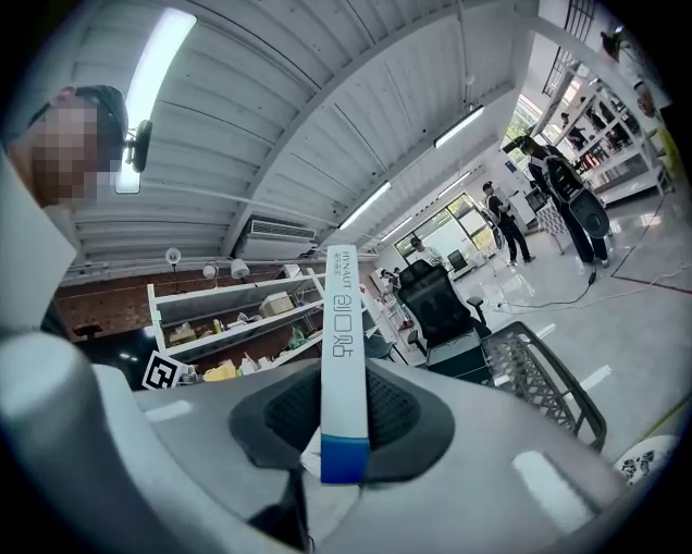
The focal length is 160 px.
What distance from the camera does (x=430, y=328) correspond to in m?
1.381

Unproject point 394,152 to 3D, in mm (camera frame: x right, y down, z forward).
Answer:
(816, -2092, 2319)

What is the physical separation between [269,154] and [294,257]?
1.956 m

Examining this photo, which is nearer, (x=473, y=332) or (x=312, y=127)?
(x=473, y=332)

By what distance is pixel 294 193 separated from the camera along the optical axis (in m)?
2.166

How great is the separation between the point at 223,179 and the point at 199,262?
111.8cm

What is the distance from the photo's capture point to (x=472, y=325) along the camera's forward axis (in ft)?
3.559

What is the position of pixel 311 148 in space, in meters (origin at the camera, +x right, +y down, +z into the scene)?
(-0.408, -1.542, 1.649)

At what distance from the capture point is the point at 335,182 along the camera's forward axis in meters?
2.382

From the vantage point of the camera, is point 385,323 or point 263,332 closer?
point 263,332

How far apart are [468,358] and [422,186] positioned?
457.6 centimetres

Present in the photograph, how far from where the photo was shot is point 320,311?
9.747ft

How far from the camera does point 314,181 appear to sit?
84.97 inches

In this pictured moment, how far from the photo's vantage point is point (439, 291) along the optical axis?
54.50 inches

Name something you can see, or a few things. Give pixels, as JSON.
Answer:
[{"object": "bandage box", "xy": [343, 357]}]

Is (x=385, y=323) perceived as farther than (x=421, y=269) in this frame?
Yes

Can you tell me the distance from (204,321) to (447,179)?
5.700 m

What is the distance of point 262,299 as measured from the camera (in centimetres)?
215.9
